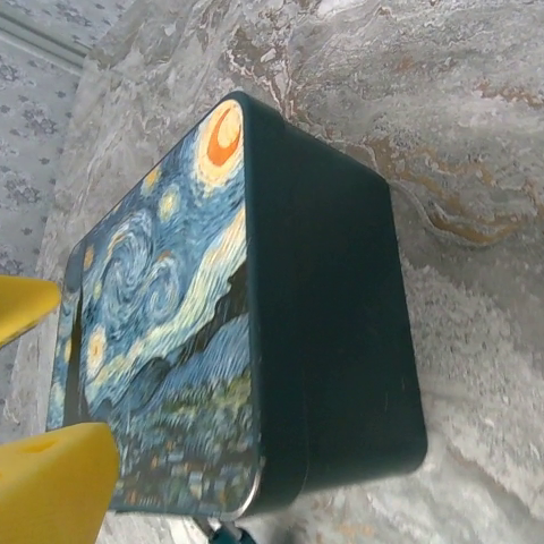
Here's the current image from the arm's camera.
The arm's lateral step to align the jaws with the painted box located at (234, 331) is 3 centimetres left.
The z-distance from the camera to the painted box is 12 centimetres.
